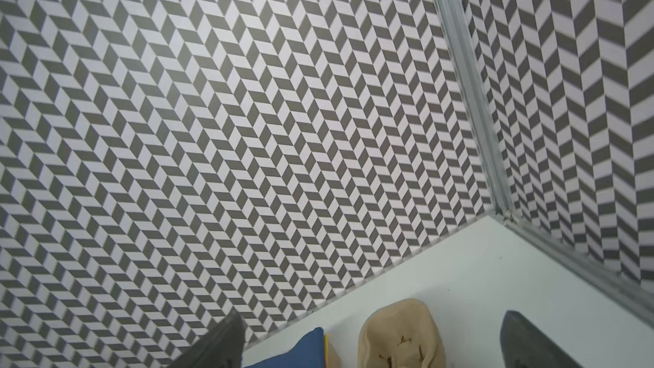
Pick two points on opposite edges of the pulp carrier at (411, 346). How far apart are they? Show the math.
Actual size: about 10.7 cm
Edge pixels: (358, 346), (443, 346)
Size in pixels = 443 - 358 = 85 px
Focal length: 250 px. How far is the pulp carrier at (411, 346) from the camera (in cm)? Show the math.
Depth = focal length * actual size / size in pixels = 250 * 10.7 / 85 = 31.5 cm
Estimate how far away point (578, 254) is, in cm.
39.4
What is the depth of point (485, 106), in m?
0.491
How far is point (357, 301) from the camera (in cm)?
50.0
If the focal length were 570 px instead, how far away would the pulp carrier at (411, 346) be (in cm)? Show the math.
Depth = focal length * actual size / size in pixels = 570 * 10.7 / 85 = 71.8 cm
